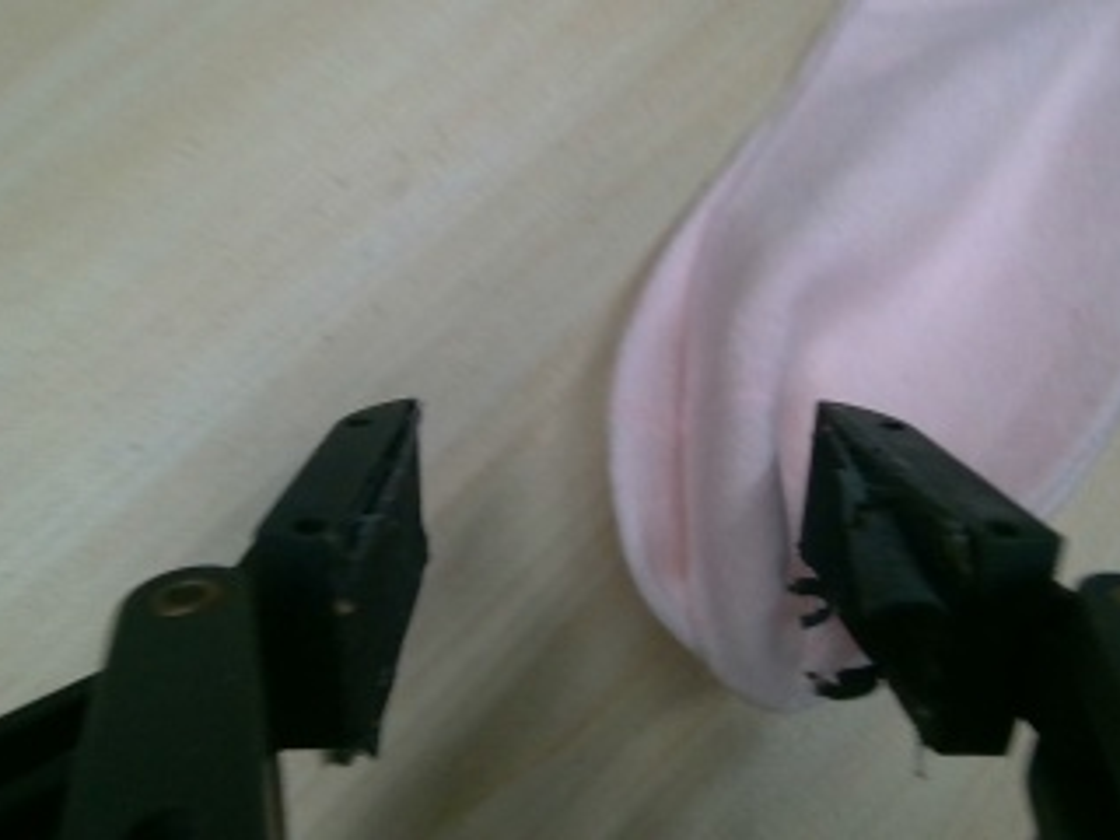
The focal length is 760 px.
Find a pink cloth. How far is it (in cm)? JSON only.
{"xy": [953, 243], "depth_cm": 11.8}
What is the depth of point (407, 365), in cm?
12.6
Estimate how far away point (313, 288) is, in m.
0.128
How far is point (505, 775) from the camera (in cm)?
11.3
